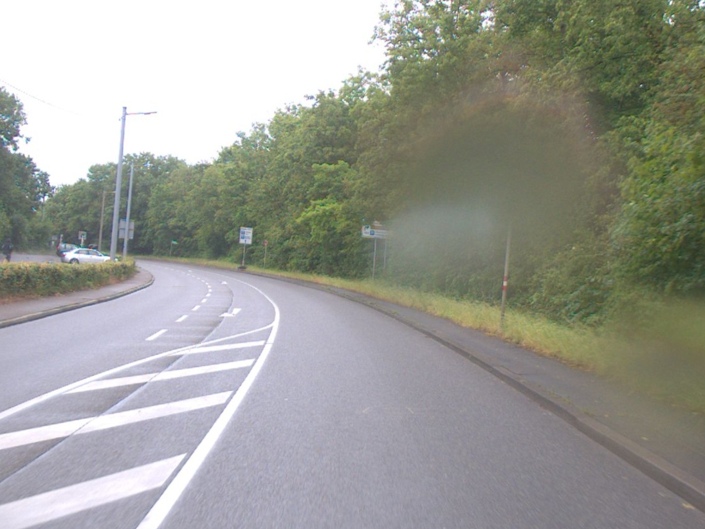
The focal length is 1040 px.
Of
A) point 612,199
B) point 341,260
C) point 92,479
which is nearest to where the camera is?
point 92,479

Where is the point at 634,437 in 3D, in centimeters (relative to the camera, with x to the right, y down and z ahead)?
(241, 141, 881)

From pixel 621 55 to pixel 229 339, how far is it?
42.5ft

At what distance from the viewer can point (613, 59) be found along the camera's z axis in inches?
1047

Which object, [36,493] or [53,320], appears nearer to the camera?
[36,493]

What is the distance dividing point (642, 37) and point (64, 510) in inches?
923

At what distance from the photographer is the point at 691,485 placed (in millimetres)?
7033

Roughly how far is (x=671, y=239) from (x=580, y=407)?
7.05 m

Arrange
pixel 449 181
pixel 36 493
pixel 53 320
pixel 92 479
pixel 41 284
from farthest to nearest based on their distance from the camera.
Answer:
pixel 449 181 → pixel 41 284 → pixel 53 320 → pixel 92 479 → pixel 36 493

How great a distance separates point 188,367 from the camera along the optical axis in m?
15.3

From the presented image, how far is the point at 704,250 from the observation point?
1584cm

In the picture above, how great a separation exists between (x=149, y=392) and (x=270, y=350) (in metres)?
6.43

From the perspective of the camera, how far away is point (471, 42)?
149 feet

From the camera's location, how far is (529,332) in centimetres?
1917

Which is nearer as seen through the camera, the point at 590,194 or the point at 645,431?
the point at 645,431

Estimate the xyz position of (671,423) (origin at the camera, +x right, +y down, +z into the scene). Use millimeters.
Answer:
(2966, 1410, 9575)

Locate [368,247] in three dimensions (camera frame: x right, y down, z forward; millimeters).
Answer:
(978, -980, 62582)

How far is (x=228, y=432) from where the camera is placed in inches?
374

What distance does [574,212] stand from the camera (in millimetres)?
25526

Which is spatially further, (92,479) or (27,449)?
(27,449)

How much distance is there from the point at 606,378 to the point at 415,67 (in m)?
35.4

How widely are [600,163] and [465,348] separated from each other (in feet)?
32.7

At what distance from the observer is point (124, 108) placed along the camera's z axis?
56992 mm
